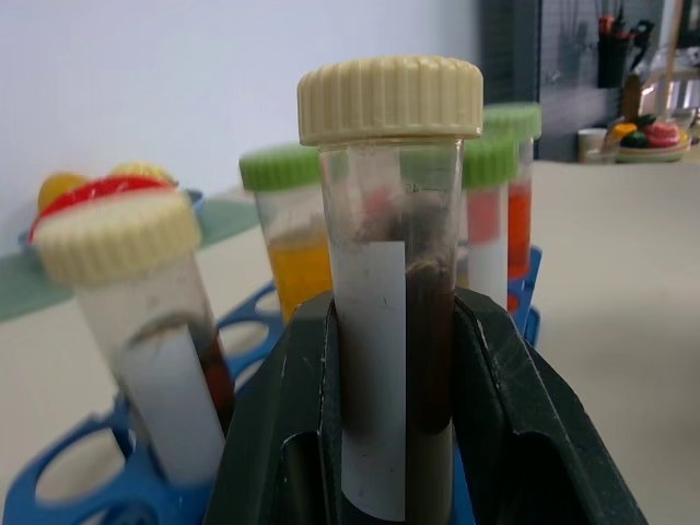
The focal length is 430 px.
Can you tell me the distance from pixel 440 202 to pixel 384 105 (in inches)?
0.74

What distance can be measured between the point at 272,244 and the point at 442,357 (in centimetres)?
9.8

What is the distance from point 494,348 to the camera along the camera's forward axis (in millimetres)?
69

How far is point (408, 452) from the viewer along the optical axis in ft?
0.272

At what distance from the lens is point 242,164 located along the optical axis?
156mm

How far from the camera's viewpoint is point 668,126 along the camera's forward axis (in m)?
1.116

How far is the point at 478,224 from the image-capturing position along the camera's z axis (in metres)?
0.140

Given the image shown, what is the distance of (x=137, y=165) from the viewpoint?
0.542m

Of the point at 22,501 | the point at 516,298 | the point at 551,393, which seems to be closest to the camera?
the point at 551,393

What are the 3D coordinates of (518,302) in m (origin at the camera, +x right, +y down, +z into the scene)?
(0.072, 0.016, 0.185)

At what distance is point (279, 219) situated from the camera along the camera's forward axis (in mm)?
158

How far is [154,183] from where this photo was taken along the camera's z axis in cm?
49.4

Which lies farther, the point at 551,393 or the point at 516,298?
the point at 516,298

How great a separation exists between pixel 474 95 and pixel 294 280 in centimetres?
11.1

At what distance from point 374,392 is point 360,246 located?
0.090 ft

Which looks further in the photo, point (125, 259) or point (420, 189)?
point (125, 259)

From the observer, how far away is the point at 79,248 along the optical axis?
0.318ft

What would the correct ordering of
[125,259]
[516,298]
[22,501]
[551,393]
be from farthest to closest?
[516,298], [22,501], [125,259], [551,393]

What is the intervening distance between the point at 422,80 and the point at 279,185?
9.4 centimetres

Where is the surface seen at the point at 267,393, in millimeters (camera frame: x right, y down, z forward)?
(-12, 19, 64)

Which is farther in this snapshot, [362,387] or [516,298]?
[516,298]

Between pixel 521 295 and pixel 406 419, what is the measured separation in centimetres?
12.6

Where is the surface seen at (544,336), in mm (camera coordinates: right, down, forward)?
(105, 39, 234)
